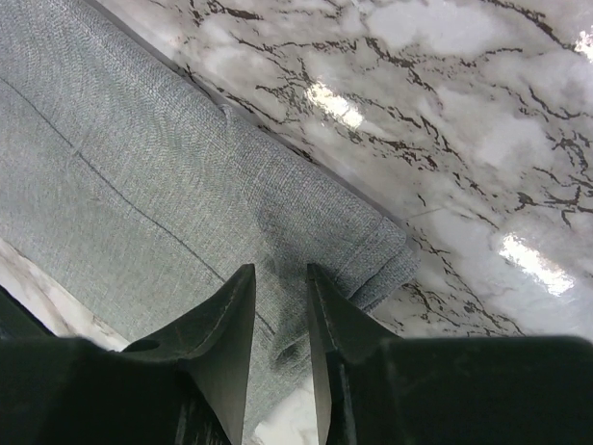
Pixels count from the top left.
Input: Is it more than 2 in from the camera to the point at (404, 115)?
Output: yes
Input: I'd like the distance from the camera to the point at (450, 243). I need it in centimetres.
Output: Approximately 12.6 cm.
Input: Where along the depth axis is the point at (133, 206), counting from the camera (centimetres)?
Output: The depth is 18.4 cm.
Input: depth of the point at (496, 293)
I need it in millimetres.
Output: Around 127 mm.
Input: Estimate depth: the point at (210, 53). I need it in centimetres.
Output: 13.4 cm.
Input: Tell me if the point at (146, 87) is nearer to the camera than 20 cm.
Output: yes
